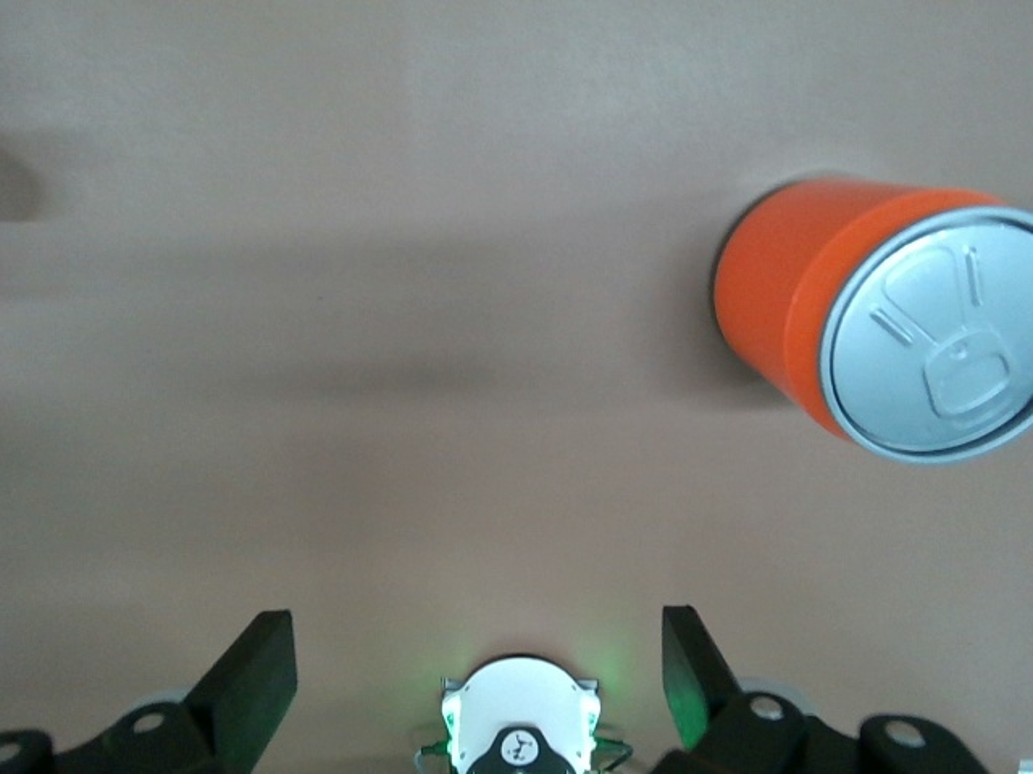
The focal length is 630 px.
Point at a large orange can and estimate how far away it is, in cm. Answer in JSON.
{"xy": [877, 299], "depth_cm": 37.3}
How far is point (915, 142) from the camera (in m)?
0.53
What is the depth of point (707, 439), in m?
0.63
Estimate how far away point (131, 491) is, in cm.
65.7
